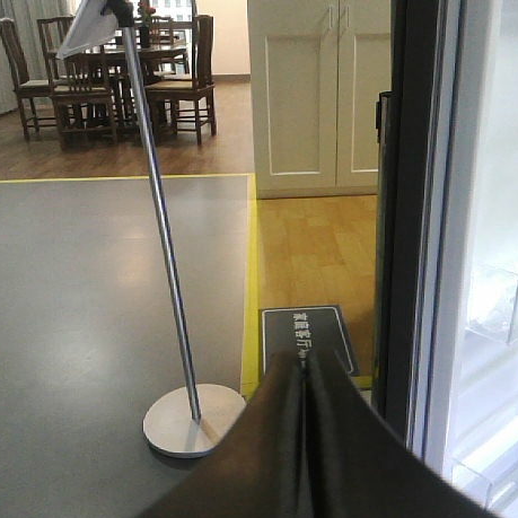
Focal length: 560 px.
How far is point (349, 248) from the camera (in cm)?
260.5
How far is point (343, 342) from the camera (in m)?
1.878
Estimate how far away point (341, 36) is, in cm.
299.3
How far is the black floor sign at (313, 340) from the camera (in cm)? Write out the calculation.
True size ≈ 29.6 cm
Edge pixels: (262, 342), (349, 340)
Size in pixels = sqrt((349 - 262)^2 + (342 - 340)^2) = 87 px
Distance from the camera = focal length * true size / size in pixels = 560 * 29.6 / 87 = 190.5 cm
